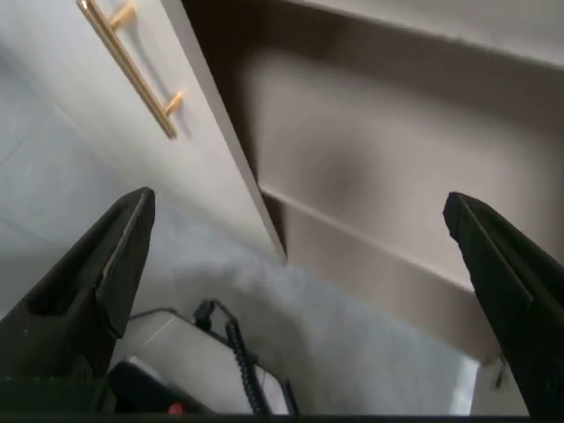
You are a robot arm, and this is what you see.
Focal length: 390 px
Of the gold bar handle @ [128, 66] and the bare shelf @ [394, 201], which sits deeper in the scene?
bare shelf
At what distance from the camera does the point at [397, 119] appear? (in inches) Leave out the unit.
22.5
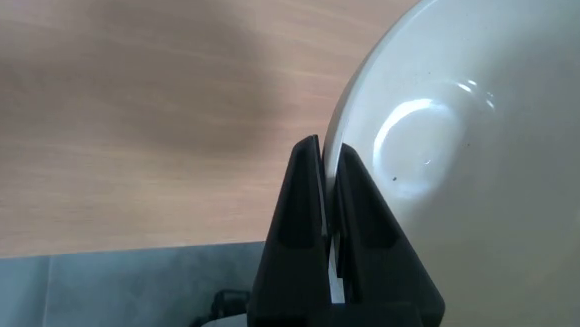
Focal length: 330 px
Of the point at [217, 224] and the bowl @ [481, 162], which sits deeper in the scene?
point at [217, 224]
At what distance from the camera does the point at [176, 326] appear? (in inches) Leave out the unit.
36.0
